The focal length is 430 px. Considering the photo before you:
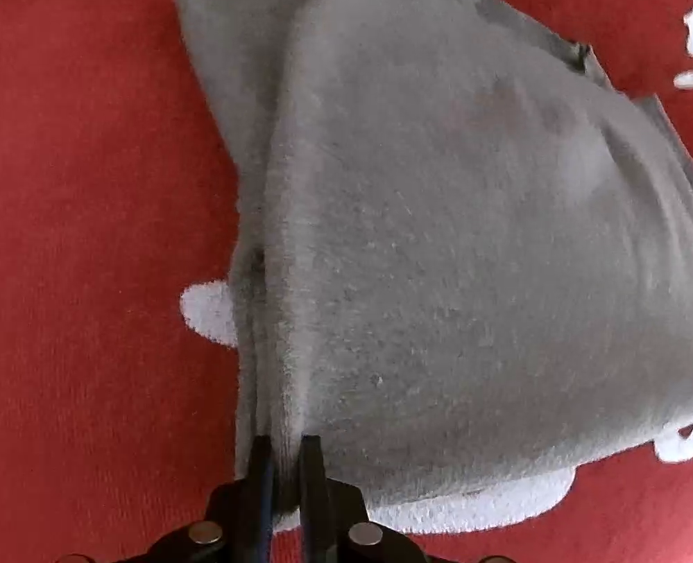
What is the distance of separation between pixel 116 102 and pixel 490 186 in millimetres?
175

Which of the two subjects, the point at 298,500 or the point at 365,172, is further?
the point at 365,172

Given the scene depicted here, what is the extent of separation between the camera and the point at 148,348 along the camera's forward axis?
14.0cm

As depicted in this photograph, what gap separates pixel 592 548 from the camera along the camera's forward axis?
0.607 ft

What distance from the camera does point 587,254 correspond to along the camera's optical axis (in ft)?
0.598

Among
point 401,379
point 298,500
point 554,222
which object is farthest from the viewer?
point 554,222

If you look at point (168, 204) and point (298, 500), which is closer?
point (298, 500)

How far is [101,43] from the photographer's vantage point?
183mm

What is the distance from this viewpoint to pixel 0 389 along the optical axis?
116 millimetres

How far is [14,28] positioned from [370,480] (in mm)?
304

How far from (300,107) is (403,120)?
46mm

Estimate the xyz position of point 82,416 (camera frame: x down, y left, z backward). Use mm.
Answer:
(46, 92, -124)

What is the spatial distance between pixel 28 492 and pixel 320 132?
0.560 feet

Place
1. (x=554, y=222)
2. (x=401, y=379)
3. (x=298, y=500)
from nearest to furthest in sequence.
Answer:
(x=298, y=500)
(x=401, y=379)
(x=554, y=222)

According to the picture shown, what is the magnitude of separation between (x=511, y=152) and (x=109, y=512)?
0.222 meters

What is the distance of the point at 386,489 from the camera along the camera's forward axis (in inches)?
5.03

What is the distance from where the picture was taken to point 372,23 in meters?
0.188

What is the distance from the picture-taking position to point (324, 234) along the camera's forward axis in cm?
13.8

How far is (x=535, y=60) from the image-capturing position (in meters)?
0.236

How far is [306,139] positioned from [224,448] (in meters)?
0.113

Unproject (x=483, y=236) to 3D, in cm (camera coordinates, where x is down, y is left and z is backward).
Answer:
(-1.9, -5.5, -16.5)

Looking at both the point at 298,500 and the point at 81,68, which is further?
the point at 81,68

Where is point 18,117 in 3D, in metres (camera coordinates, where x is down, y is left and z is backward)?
(-0.089, 0.156, -0.155)
